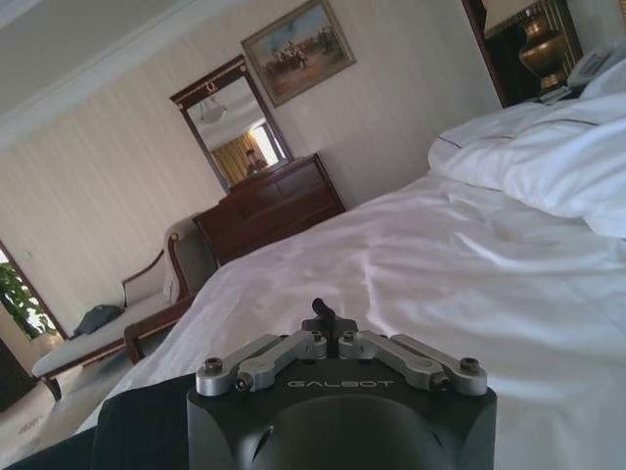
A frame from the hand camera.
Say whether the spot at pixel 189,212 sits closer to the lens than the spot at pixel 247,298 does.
no
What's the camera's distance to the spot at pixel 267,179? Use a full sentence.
Relative to the camera, the spot at pixel 267,179 sits at a depth of 3.06 m.
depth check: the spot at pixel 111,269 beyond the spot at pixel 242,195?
yes
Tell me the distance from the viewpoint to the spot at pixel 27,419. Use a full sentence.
The spot at pixel 27,419 lies at roughly 3.27 m from the camera.
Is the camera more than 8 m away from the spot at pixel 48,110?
no
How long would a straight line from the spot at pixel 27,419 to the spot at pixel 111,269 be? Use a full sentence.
A straight line from the spot at pixel 27,419 to the spot at pixel 111,269 would be 1.43 m long.
